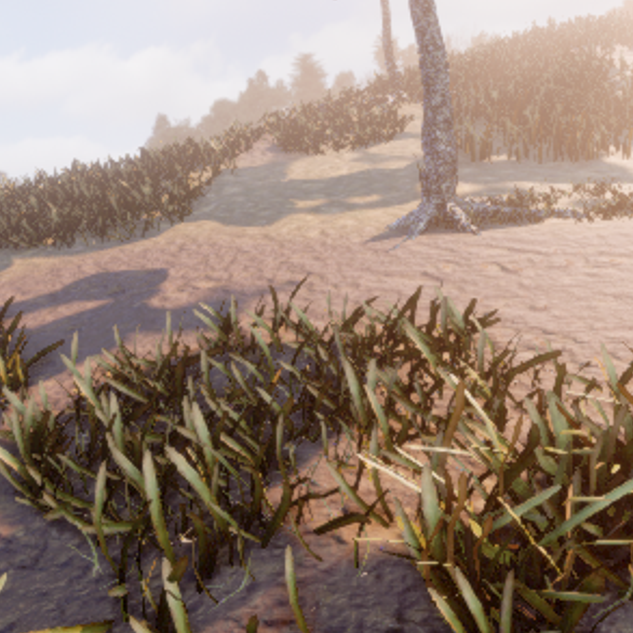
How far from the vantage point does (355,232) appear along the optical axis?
15.4 metres

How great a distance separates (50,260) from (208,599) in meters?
12.8

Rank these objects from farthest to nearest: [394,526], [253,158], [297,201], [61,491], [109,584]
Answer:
[253,158], [297,201], [61,491], [394,526], [109,584]

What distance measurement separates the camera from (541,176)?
18.6 meters

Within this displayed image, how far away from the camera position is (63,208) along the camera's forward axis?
19834 millimetres

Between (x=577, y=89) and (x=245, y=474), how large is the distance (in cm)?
2509

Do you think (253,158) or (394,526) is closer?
(394,526)

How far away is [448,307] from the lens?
8.37 metres

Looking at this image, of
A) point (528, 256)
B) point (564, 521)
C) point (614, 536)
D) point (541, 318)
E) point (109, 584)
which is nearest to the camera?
point (564, 521)

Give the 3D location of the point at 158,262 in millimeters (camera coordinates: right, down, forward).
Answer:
(-3441, -1192, 14704)

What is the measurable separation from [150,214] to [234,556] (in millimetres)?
14154

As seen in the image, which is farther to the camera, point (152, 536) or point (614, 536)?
point (152, 536)

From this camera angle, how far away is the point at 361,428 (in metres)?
6.47

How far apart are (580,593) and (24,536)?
4.18 m

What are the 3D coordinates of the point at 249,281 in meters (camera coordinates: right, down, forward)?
(-1.27, -0.66, 12.63)

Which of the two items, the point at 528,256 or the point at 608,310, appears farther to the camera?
the point at 528,256

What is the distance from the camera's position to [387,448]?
5.93 m

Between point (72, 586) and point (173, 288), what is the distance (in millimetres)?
8235

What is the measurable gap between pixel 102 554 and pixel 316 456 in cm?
204

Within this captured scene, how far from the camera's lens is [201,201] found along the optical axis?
20.4 metres

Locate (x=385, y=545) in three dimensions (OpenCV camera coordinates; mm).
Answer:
(474, 1619, 5030)

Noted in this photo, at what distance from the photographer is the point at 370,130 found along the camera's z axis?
25.1 m

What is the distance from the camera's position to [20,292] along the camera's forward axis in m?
13.4
